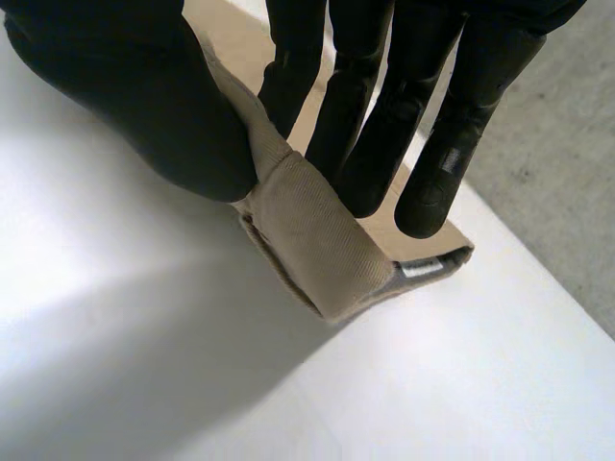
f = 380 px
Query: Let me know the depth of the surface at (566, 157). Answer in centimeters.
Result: 56.3cm
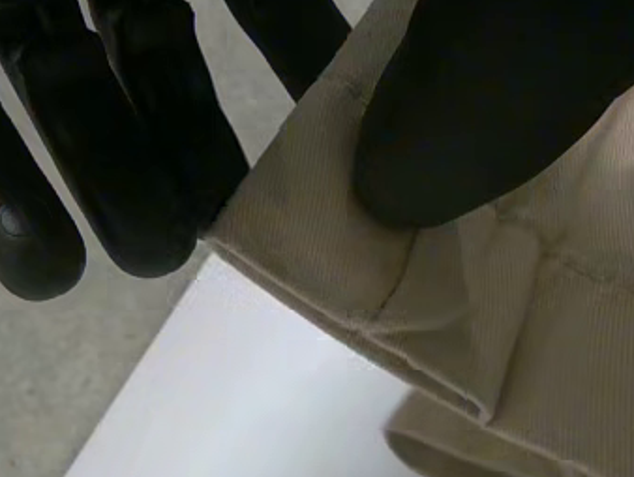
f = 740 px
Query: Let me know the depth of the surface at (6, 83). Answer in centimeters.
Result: 47.7cm
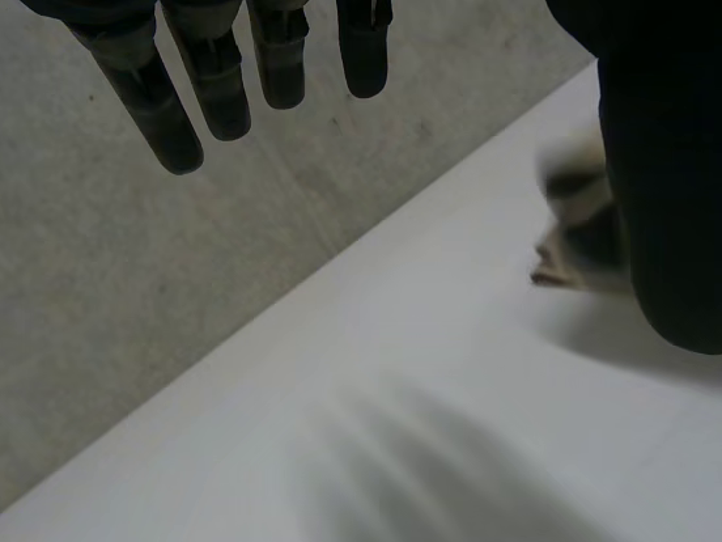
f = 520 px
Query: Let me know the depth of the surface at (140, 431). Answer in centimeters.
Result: 58.6cm
